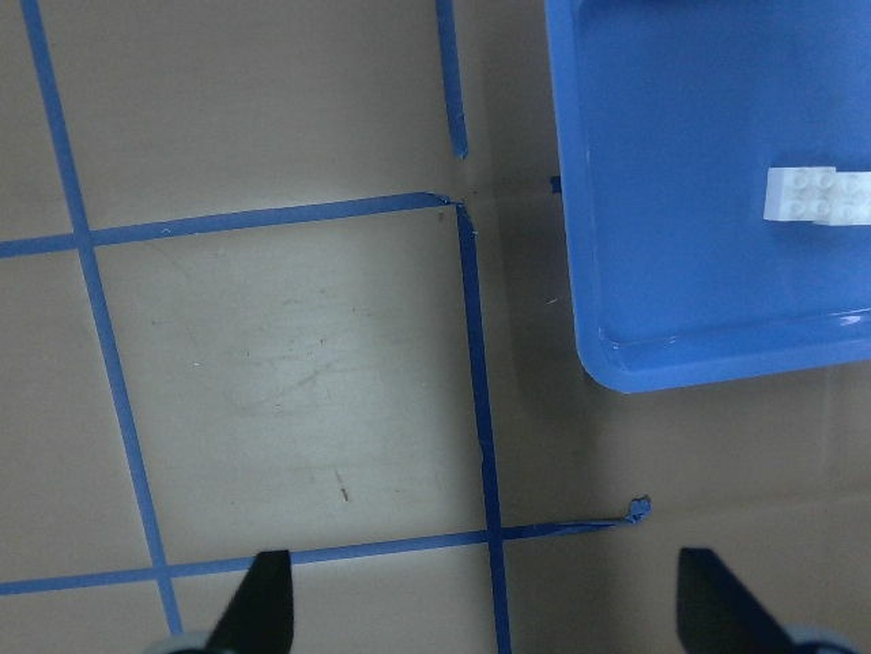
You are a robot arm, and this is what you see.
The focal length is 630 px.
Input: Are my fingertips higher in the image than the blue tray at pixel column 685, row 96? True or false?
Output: false
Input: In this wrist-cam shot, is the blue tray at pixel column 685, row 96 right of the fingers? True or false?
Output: true
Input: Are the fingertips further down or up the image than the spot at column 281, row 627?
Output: up
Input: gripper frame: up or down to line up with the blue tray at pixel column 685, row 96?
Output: up
